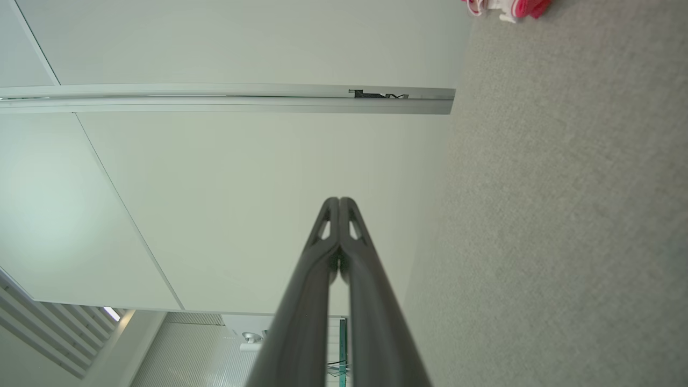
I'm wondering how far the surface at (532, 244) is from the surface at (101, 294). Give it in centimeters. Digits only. 163
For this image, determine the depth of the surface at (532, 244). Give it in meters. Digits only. 0.19
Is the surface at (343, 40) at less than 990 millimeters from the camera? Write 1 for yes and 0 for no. 1
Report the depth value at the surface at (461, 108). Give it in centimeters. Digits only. 33
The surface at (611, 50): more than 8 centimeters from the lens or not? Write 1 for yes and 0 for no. 1
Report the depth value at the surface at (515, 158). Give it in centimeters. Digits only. 21
